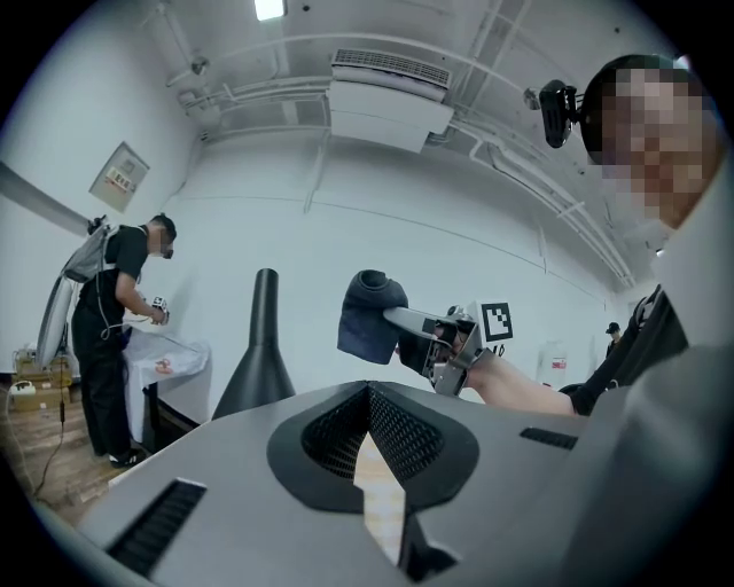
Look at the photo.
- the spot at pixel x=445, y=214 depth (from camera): 145 cm.
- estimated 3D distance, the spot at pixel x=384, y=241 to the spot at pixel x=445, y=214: 69 cm.
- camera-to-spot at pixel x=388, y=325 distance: 25 cm.
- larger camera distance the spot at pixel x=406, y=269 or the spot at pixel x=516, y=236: The spot at pixel x=516, y=236.
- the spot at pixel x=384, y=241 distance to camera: 134 cm.
